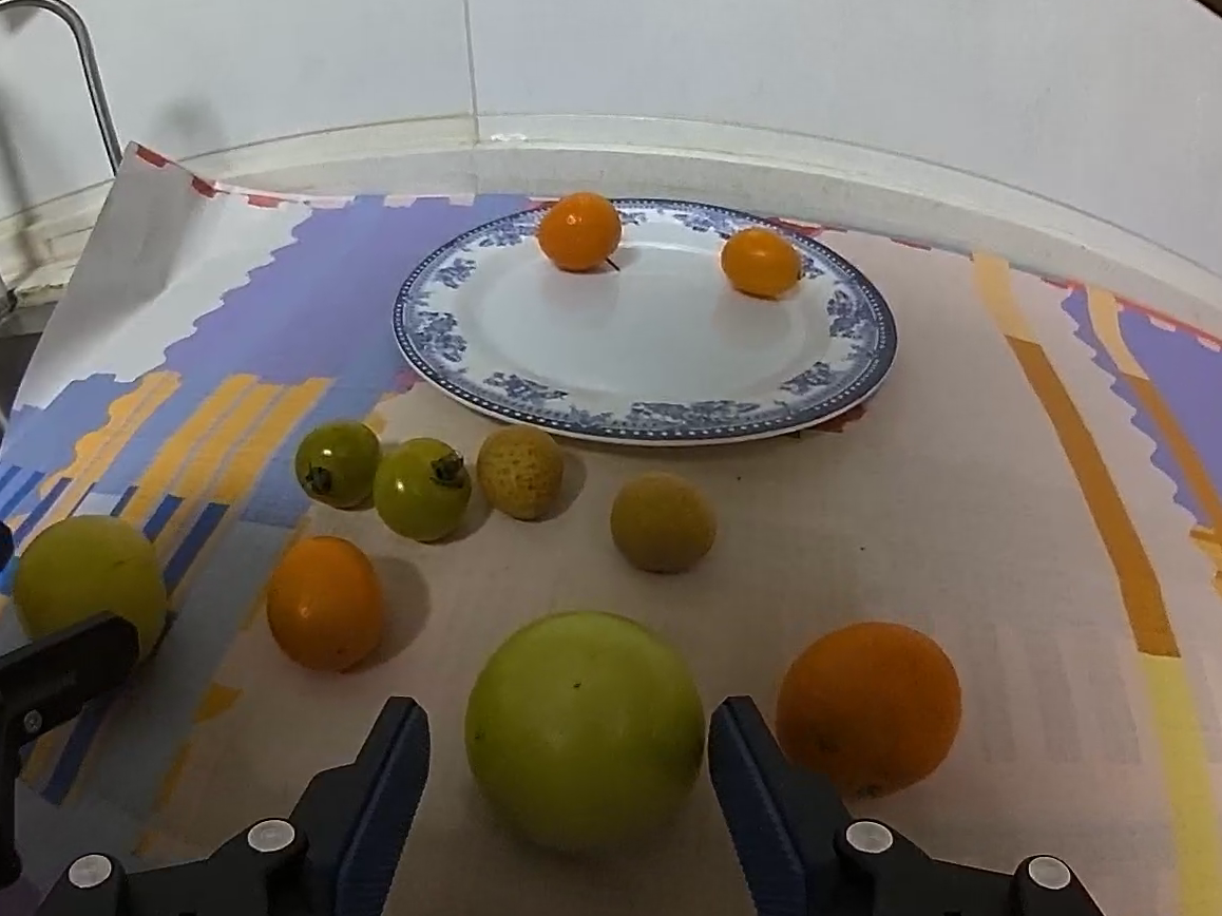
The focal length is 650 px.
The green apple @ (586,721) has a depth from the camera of eleven centimetres.
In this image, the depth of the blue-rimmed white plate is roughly twenty-five centimetres.
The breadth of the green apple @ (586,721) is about four centimetres.
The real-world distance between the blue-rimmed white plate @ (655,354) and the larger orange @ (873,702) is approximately seventeen centimetres.
